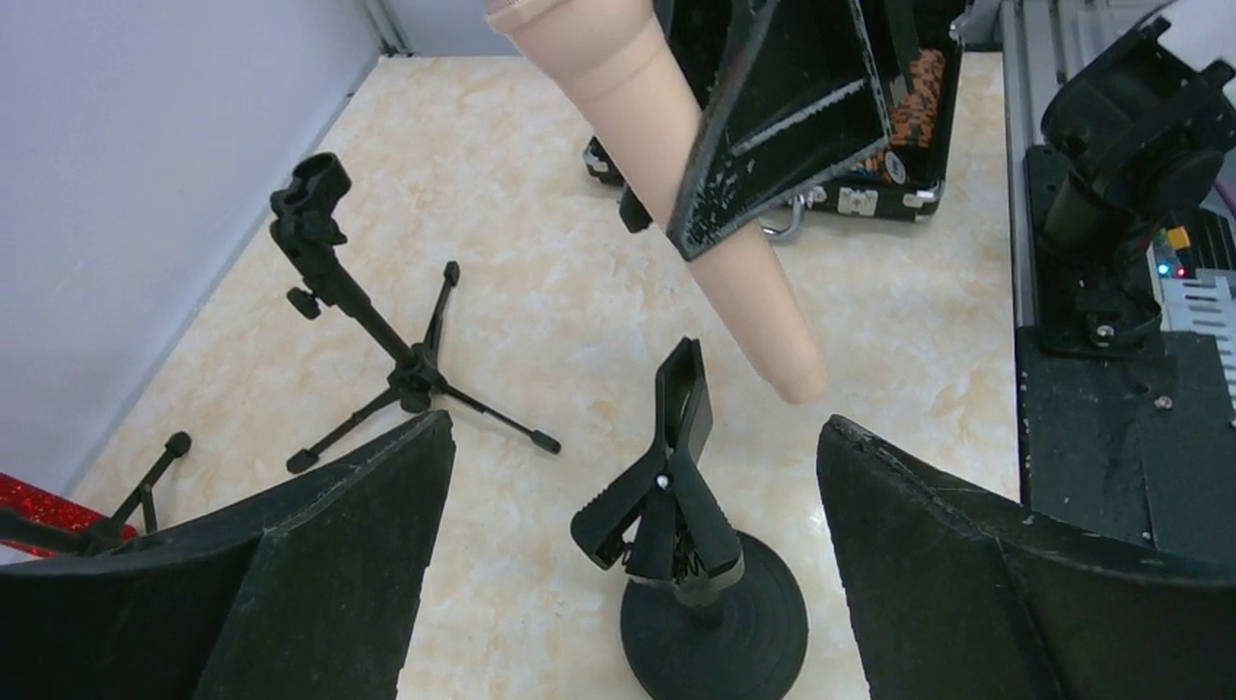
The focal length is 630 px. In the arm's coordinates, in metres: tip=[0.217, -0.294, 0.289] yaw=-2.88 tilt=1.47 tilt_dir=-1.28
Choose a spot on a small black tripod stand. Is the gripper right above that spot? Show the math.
Small black tripod stand: pixel (306, 234)
Where the gripper would land: (664, 506)
Error right in the picture ≈ -0.201 m
Error up in the picture ≈ 0.179 m
Picture right, in the arm's axes = (cos(yaw), sin(yaw)) = (cos(-2.88), sin(-2.88)) = (-0.966, -0.259)
Picture up, in the arm's axes = (-sin(yaw), cos(yaw)) = (0.259, -0.966)
Move = error right × picture right + error up × picture up = -0.201 × (-0.966, -0.259) + 0.179 × (0.259, -0.966) = (0.241, -0.121) m
New position = tip + move = (0.217, -0.294) + (0.241, -0.121) = (0.458, -0.415) m
Length of the move = √(0.241² + (-0.121)²) = 0.270 m
Lined up (within 0.02 m)? 0.270 ≥ 0.02, so no
